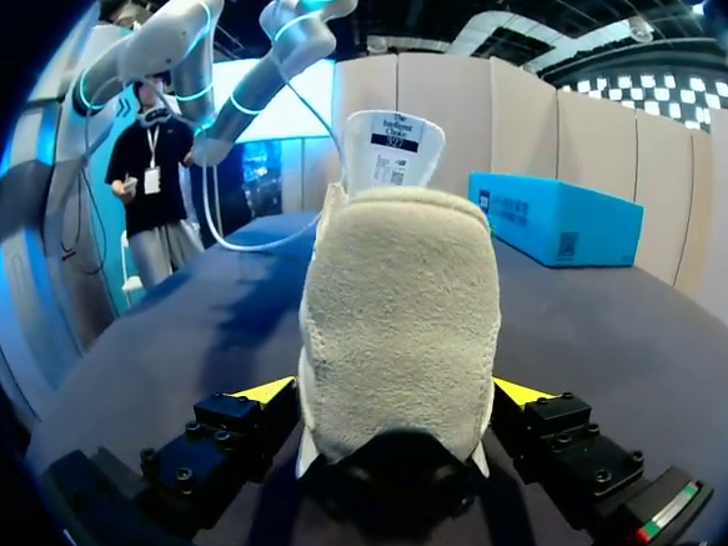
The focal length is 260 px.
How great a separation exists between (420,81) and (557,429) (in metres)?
2.05

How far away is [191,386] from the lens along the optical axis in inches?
6.06

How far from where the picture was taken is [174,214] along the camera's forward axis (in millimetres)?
982

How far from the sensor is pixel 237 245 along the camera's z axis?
524mm

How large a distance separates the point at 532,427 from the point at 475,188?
644 mm

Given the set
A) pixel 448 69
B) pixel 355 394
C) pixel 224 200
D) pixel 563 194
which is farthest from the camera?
pixel 224 200

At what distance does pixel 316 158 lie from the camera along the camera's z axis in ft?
5.89

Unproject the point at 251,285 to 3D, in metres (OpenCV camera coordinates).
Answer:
(-0.147, 0.015, 0.321)

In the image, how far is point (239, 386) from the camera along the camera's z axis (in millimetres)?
159

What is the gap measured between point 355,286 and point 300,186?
2052 millimetres

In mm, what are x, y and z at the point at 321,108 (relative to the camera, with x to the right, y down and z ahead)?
(-328, -1159, 1578)

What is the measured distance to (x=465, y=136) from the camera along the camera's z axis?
154.5 cm

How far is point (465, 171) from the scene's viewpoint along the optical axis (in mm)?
1633

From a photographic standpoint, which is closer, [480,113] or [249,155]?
[480,113]

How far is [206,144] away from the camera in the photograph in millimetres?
503

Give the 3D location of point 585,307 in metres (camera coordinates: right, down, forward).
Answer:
(0.256, 0.038, 0.225)

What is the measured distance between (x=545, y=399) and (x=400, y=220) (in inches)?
3.05

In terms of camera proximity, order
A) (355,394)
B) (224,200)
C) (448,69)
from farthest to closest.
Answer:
1. (224,200)
2. (448,69)
3. (355,394)

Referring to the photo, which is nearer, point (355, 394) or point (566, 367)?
point (355, 394)

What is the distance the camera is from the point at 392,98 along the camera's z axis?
158.3 centimetres

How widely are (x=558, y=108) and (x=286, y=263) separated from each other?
2.49m

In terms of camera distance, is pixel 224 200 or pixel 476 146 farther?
pixel 224 200

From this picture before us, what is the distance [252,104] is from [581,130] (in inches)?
91.74
